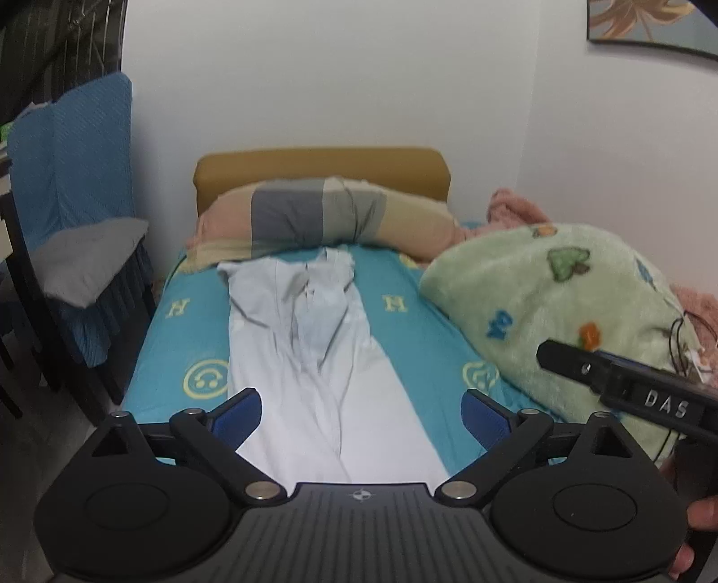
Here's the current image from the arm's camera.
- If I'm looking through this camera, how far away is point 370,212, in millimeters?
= 749
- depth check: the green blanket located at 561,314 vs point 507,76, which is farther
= point 507,76
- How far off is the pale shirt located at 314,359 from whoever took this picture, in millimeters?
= 417
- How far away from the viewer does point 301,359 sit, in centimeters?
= 41.5
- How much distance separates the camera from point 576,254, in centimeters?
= 44.7
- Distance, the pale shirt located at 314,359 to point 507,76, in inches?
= 48.8
